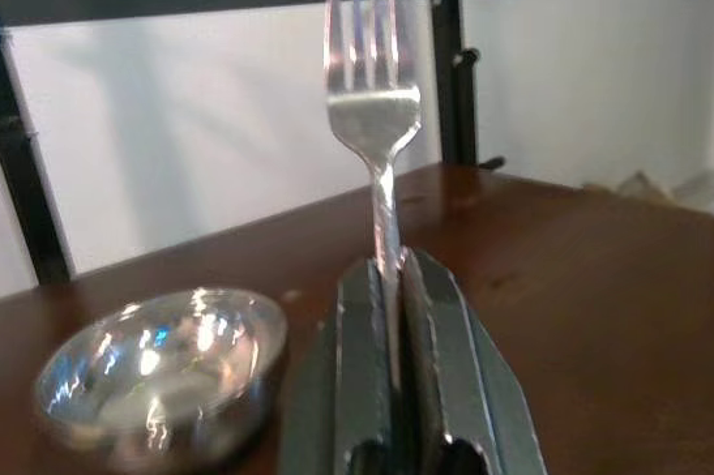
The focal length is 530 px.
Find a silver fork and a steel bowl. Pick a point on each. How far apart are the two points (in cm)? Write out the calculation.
Silver fork: at (371, 81), depth ≈ 13.3 cm
Steel bowl: at (158, 388), depth ≈ 36.0 cm
Difference in the image plane ≈ 20.5 cm
Depth difference = 36.0 - 13.3 = 22.7 cm
Straight-line distance = √(difference in the image plane² + depth difference²) = √(20.5² + 22.7²) = 30.6 cm
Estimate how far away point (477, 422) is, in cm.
6.6
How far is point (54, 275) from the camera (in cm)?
65.2
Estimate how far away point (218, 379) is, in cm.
36.0
